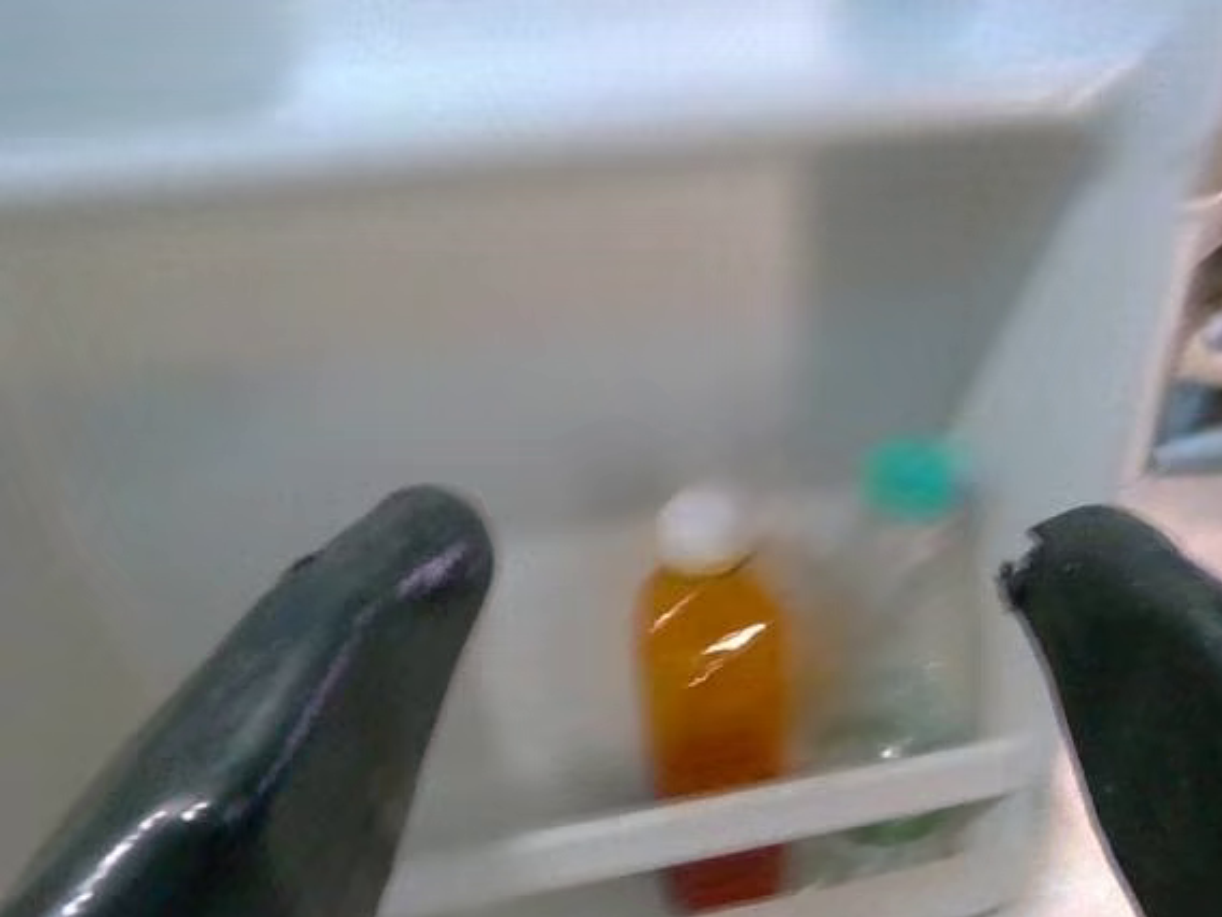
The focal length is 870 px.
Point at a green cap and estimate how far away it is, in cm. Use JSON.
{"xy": [915, 478], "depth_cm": 27.4}
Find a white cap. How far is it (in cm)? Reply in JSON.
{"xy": [704, 537], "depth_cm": 30.0}
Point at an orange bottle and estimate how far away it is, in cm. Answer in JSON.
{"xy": [711, 623], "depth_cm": 30.2}
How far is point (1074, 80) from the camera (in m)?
0.20
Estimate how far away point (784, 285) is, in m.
0.27
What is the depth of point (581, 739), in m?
0.36
